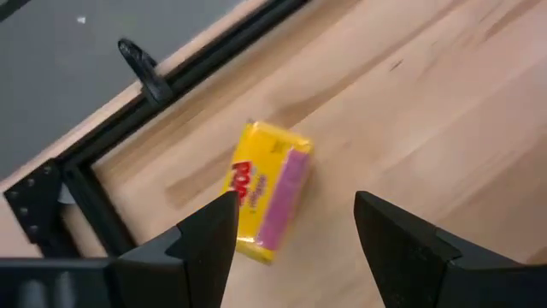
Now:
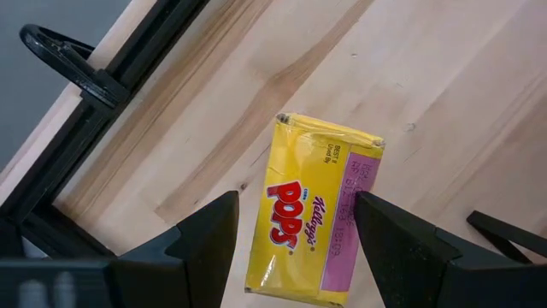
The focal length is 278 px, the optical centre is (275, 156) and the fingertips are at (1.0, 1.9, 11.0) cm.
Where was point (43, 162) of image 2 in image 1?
[95, 133]
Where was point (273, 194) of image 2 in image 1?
[234, 168]
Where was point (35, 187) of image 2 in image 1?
[84, 149]
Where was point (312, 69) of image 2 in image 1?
[313, 109]
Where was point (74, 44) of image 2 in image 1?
[148, 57]
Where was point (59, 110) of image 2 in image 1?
[124, 96]
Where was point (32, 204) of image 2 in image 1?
[78, 161]
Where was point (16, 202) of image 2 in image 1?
[67, 156]
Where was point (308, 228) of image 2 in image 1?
[252, 195]
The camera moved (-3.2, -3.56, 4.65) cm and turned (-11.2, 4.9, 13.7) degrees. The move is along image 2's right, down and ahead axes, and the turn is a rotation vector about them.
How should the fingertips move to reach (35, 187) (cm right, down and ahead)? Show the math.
Same point in image 1: (84, 149)
Lens distortion: small
Without the rotation = (84, 149) rotated by (11.2, -4.9, -13.7) degrees = (43, 144)
Parallax in y = 144 - 187 = -43 px
Pixels from centre = 144 - 156 = -12 px
Depth = (focal length × move down - pixels from centre × move ahead) / parallax = (278 × (-3.56) - (-12) × 4.65) / (-43) = (-989.68 - (-55.8)) / (-43) = -933.88 / (-43) = 21.7 cm
Right of the camera ≈ -19.0 cm
Down from the camera ≈ 2.5 cm
From the fingertips = (right, down, depth) - fingertips = (-19.0, 2.5, 21.7) - (1.0, 1.9, 11.0) = (-20.0, 0.6, 10.7) cm
Is that point where the fingertips would close? no
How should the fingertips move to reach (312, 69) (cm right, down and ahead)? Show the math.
Same point in image 1: (313, 109)
Lens distortion: small
Without the rotation = (313, 109) rotated by (11.2, -4.9, -13.7) degrees = (271, 46)
Parallax in x = 271 - 312 = -41 px
Pixels from centre = 271 - 275 = -4 px
Depth = (focal length × move right - pixels from centre × move ahead) / parallax = (278 × (-3.2) - (-4) × 4.65) / (-41) = (-889.6 - (-18.6)) / (-41) = -871 / (-41) = 21.2 cm
Right of the camera = (x - centre x) × depth / focal length = (312 - 275) × 21.2 / 278 = 2.8 cm
Down from the camera = (y - centre y) × depth / focal length = (69 - 156) × 21.2 / 278 = -6.6 cm
From the fingertips = (right, down, depth) - fingertips = (2.8, -6.6, 21.2) - (1.0, 1.9, 11.0) = (1.8, -8.5, 10.2) cm
Is that point where the fingertips would close? no
